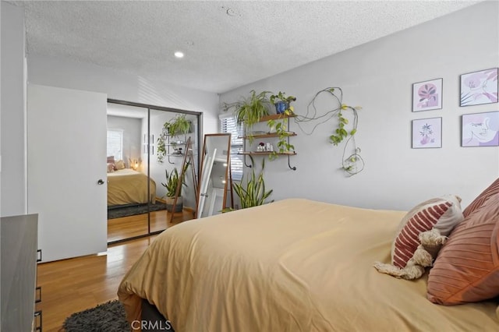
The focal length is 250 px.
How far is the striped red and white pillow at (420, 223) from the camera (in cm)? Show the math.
Edges: (391, 250), (461, 200)
True span ≈ 34.8 cm
Apparent span = √((461 - 391)² + (250 - 200)²) = 86 px
Depth = focal length × true span / apparent span = 250 × 34.8 / 86 = 101.2 cm
